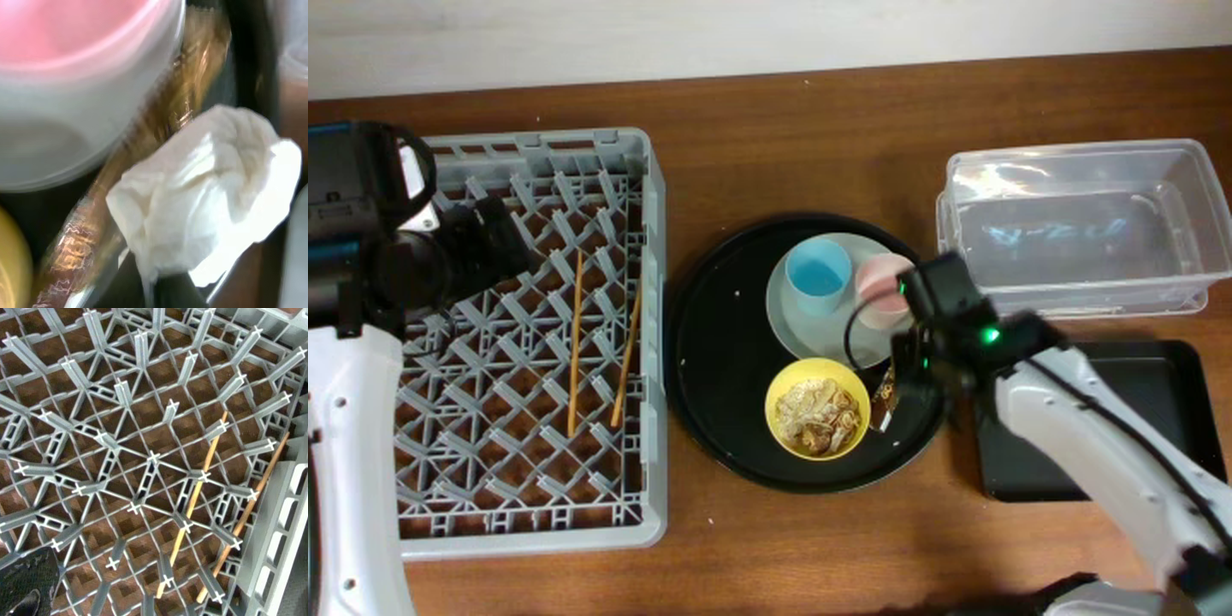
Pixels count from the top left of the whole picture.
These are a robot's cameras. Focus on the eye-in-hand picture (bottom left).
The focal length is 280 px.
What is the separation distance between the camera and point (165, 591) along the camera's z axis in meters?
0.34

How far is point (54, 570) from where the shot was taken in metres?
0.10

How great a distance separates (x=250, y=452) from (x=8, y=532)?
0.988 feet

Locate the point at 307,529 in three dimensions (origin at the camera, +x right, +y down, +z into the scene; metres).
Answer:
(0.211, 0.093, 0.355)

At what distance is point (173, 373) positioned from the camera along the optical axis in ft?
1.18

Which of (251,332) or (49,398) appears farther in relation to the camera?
(49,398)

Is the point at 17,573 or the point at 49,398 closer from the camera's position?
the point at 17,573

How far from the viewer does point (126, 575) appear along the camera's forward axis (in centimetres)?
34.3

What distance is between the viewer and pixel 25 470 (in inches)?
11.61

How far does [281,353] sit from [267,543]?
9.92 inches

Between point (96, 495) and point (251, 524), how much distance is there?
0.650 feet

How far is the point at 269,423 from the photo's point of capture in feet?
1.15

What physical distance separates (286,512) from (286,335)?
0.740 feet

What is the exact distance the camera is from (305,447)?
29.3 centimetres

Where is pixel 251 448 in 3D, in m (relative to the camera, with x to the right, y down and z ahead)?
(0.125, -0.017, 0.341)

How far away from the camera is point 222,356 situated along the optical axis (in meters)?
0.36
